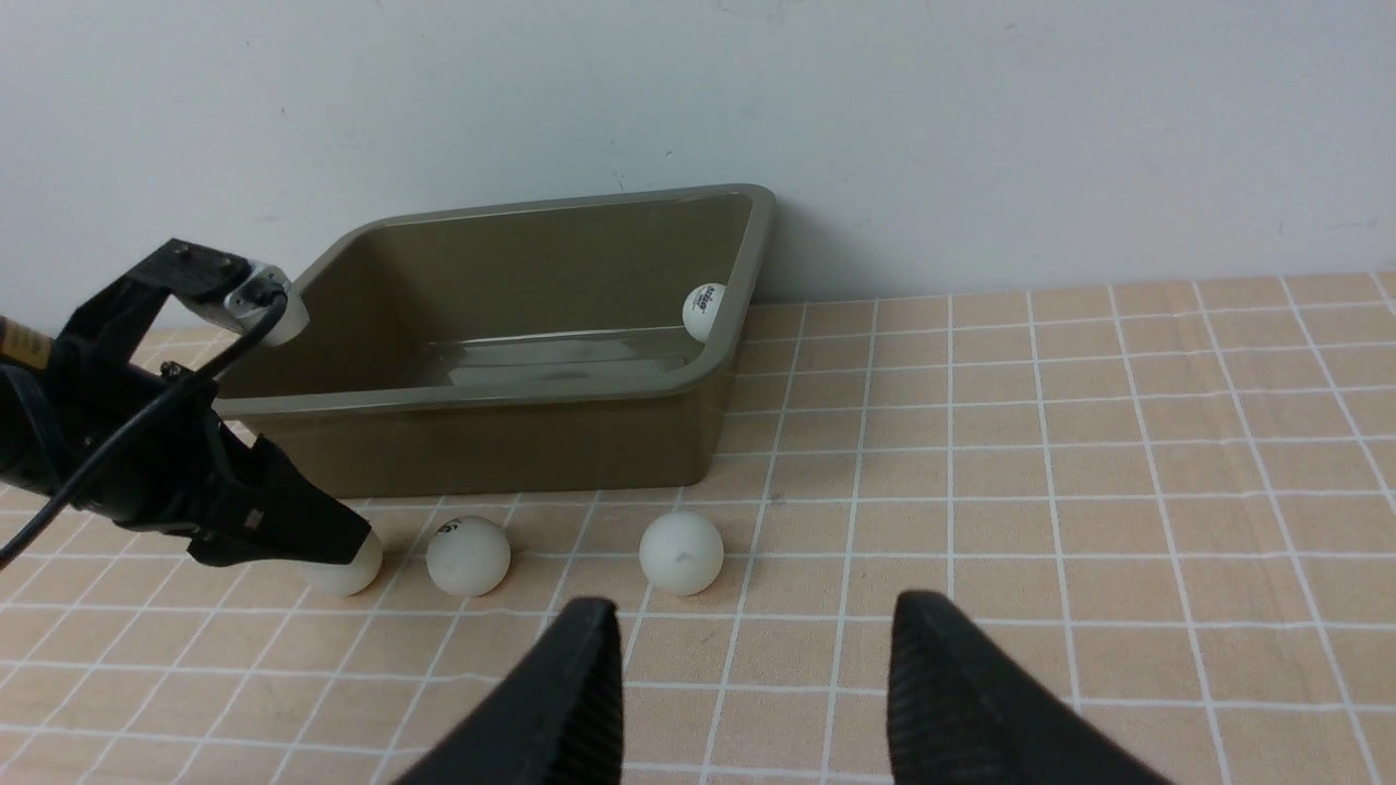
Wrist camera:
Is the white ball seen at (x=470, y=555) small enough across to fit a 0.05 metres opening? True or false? true
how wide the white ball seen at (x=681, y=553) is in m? 0.04 metres
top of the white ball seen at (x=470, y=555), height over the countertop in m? 0.04 metres
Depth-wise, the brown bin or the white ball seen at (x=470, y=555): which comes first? the white ball
